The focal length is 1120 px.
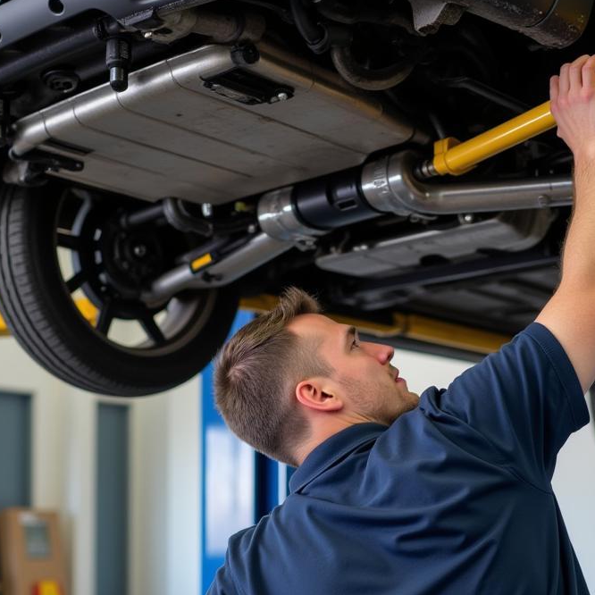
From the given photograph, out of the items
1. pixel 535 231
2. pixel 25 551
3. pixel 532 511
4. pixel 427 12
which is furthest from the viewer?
pixel 25 551

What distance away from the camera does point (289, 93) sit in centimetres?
191

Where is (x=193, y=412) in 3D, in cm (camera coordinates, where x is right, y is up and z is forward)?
(-87, -96, 942)

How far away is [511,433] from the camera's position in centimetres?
131

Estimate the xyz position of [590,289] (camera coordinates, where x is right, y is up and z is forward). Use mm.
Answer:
(363, 9, 1378)

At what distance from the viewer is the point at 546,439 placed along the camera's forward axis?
1363mm

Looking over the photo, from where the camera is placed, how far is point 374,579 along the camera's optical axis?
4.30 ft

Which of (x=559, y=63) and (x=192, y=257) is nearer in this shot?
(x=559, y=63)

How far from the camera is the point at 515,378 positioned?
1.33 m

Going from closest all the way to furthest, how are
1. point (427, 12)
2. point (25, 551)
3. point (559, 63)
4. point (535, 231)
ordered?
point (427, 12) < point (559, 63) < point (535, 231) < point (25, 551)

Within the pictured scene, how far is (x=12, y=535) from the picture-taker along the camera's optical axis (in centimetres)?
844

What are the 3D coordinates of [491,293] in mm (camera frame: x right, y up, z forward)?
(602, 13, 3461)

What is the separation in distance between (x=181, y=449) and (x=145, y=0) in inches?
318

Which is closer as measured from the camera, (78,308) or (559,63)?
(559,63)

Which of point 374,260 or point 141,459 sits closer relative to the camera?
point 374,260

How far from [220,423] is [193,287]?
684 millimetres

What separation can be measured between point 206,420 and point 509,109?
5.78 feet

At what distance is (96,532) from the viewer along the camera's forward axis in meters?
9.53

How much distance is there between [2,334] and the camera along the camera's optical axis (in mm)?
3205

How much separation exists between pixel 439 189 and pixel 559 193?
23cm

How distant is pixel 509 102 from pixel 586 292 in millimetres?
661

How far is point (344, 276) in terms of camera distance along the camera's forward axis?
3.20 metres

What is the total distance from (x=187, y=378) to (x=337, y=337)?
1.32 m
